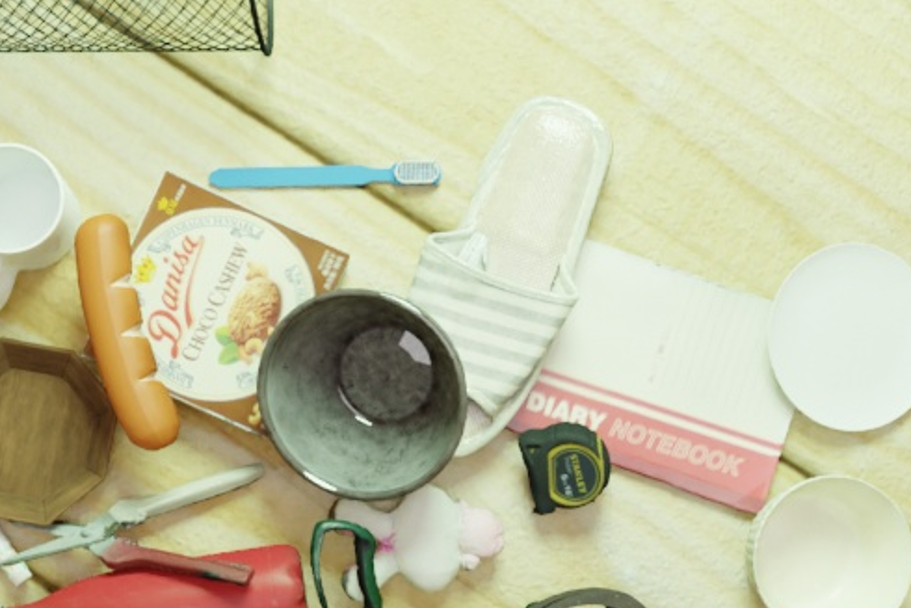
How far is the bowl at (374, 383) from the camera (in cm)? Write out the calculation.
Opposite edges: (361, 289), (361, 501)
Physical size: about 14.3 cm
Size in the image = 501 - 289 = 212 px
Focal length: about 1710 px
Depth = focal length * physical size / size in the image = 1710 * 14.3 / 212 = 115.3 cm
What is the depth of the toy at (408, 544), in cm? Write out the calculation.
Opposite edges: (332, 511), (503, 546)
Physical size: about 12.2 cm
Size in the image = sqrt((503 - 332)^2 + (546 - 511)^2) = 175 px
Depth = focal length * physical size / size in the image = 1710 * 12.2 / 175 = 119.2 cm
